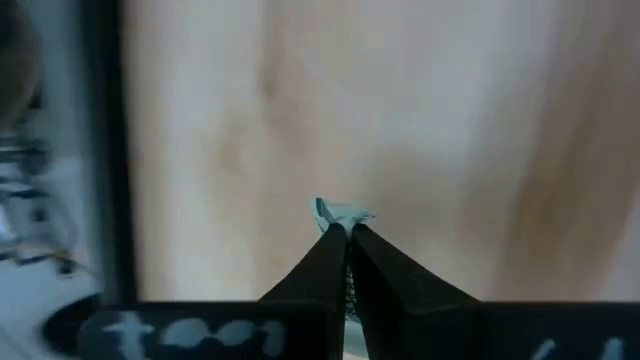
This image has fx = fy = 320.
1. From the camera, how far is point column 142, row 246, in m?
Approximately 0.202 metres
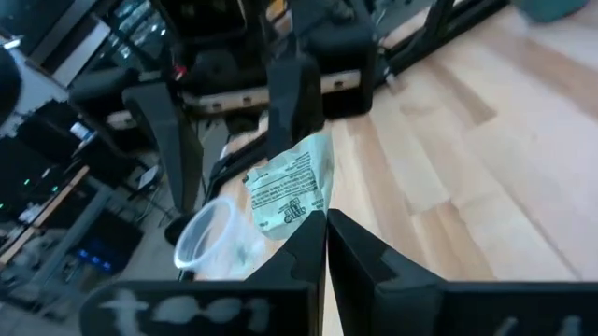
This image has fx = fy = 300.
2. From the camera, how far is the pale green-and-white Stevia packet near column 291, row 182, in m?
Approximately 0.119 metres
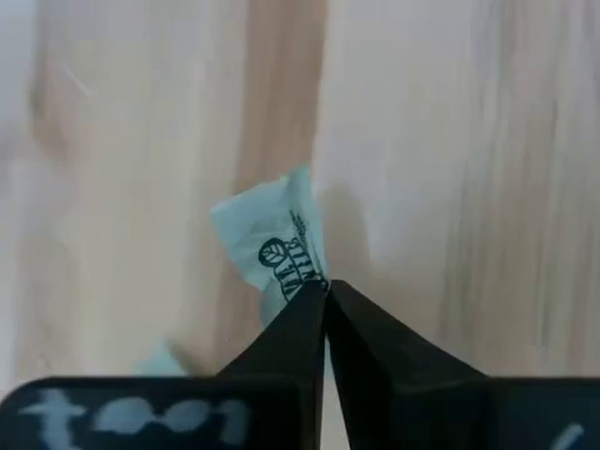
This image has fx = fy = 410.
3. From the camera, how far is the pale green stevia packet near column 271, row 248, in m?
Approximately 0.127 metres
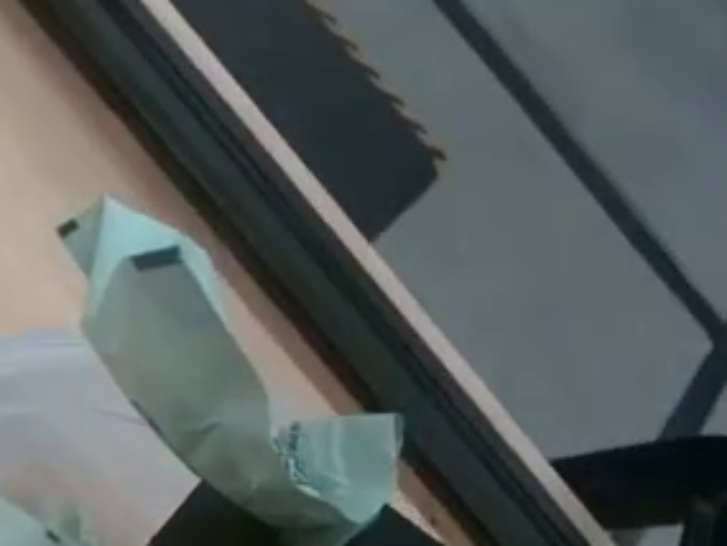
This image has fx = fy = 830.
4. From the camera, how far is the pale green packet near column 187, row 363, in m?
Approximately 0.074 metres
